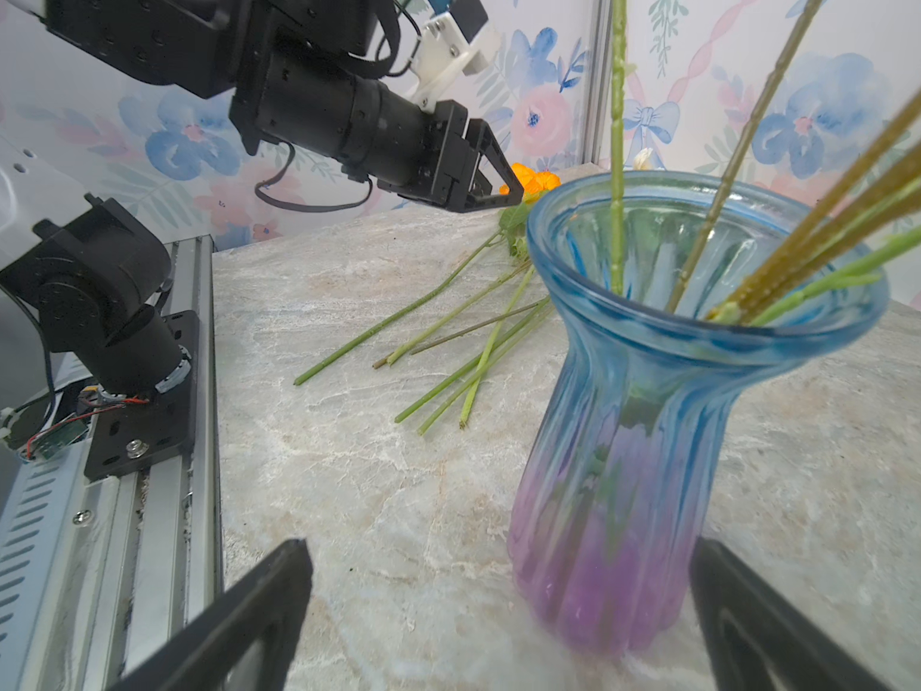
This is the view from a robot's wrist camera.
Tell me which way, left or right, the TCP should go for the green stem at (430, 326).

Left

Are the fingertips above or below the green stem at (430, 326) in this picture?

Below

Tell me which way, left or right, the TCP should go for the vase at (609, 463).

Right

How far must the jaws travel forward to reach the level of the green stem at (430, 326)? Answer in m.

0.340 m

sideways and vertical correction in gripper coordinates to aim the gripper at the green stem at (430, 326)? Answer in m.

Left 0.073 m, then down 0.108 m

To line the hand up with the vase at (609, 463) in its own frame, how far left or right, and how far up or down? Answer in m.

Right 0.044 m, then down 0.026 m

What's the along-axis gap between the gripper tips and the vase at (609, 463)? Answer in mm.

56 mm

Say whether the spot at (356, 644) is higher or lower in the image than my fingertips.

Lower

